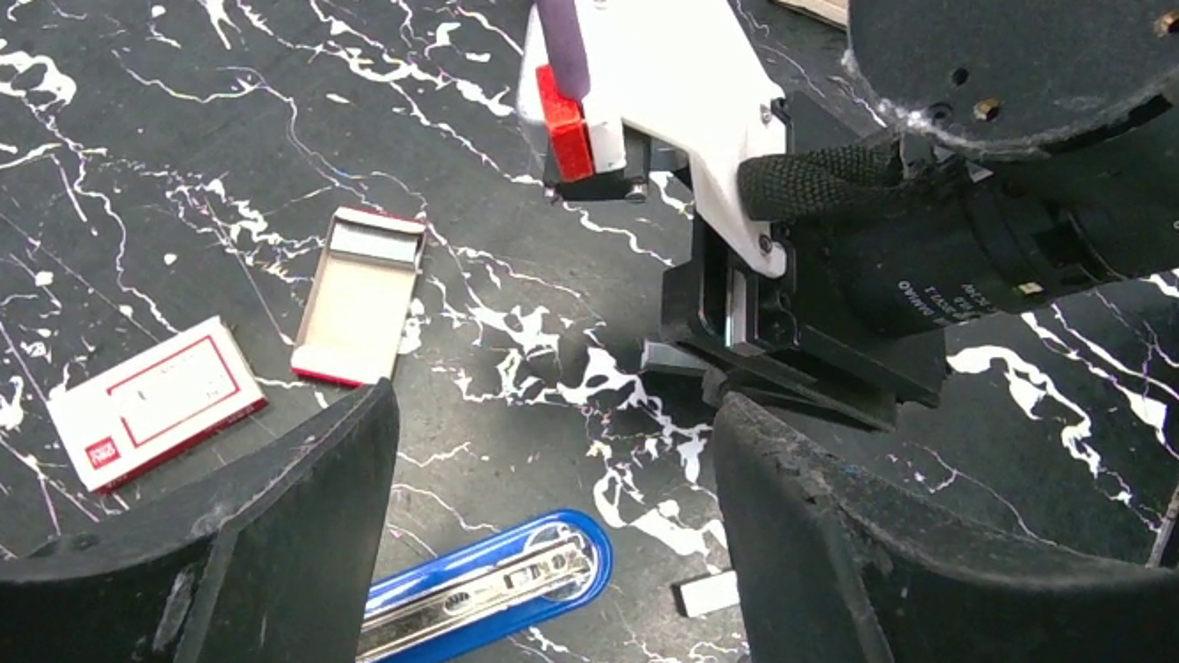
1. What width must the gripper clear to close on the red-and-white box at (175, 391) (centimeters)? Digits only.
4.1
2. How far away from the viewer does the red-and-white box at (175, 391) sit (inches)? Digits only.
11.4
